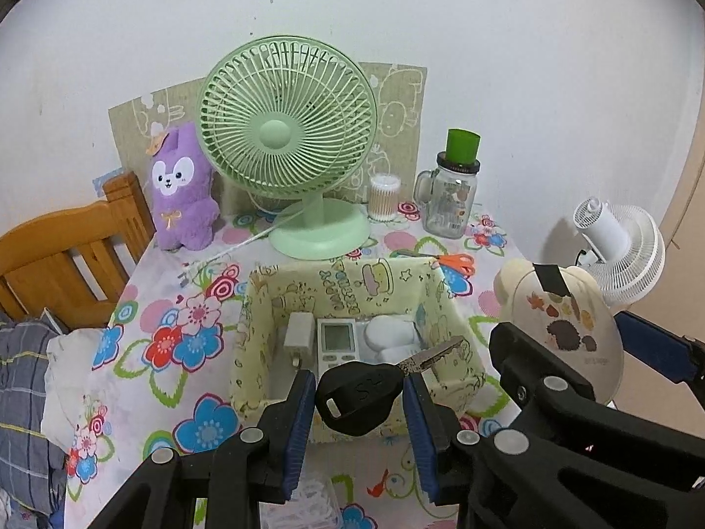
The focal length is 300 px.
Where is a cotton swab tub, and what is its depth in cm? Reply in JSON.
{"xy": [385, 198], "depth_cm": 50.6}
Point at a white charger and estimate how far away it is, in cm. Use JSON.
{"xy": [299, 333], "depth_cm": 30.5}
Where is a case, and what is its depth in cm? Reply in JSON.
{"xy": [565, 321], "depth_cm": 11.0}
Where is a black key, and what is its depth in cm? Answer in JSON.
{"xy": [353, 402], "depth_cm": 11.2}
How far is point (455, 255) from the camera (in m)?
0.475
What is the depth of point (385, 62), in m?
0.394
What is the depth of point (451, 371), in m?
0.263
